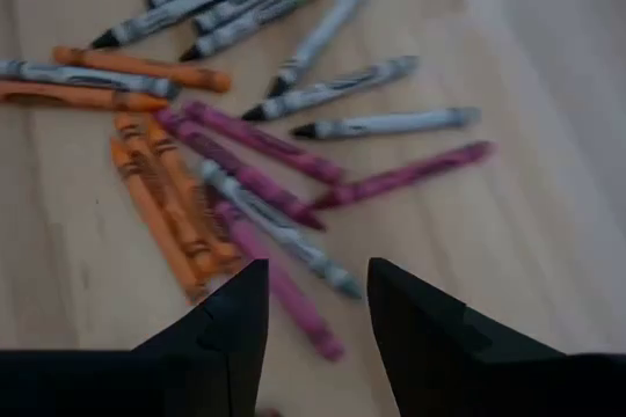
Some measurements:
Q: Looking at the image, is the slim paper-wrapped grey crayon located at column 6, row 68 situated on the gripper's left or right?
1: left
2: right
A: 1
Q: how far the pink crayon located at column 349, row 192 from gripper fingers
1: 14 cm
2: 7 cm
A: 2
Q: If we only count the gripper's forward direction, how far is the slim paper-wrapped grey crayon located at column 6, row 68 from the fingertips?
1: 9 cm
2: 6 cm
A: 1
Q: Looking at the wrist feed, should the fingers be moved up or down to point at the slim paper-wrapped grey crayon located at column 6, row 68?
1: down
2: up
A: 2
